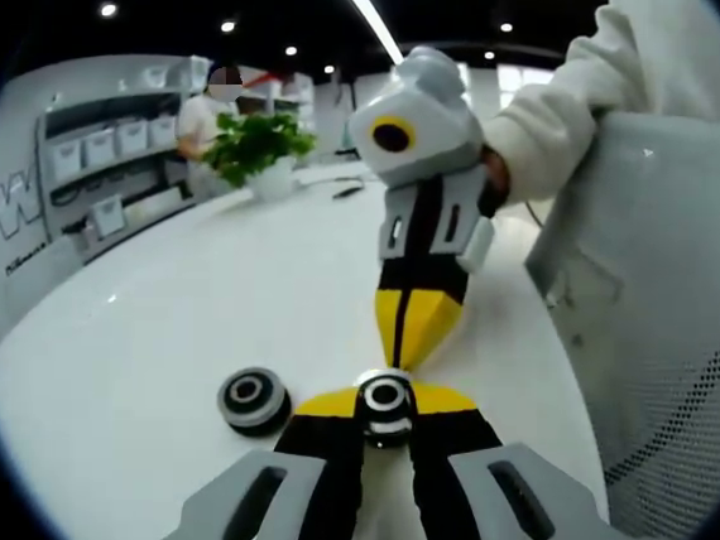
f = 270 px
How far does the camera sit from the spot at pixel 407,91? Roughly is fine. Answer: 13 centimetres
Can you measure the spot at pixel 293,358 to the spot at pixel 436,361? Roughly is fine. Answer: 10 centimetres
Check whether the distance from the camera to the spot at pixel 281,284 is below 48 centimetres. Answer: Yes
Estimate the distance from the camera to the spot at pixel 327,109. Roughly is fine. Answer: 403 centimetres
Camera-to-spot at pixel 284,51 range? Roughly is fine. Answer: 308 centimetres
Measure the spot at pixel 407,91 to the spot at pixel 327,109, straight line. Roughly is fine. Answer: 477 centimetres
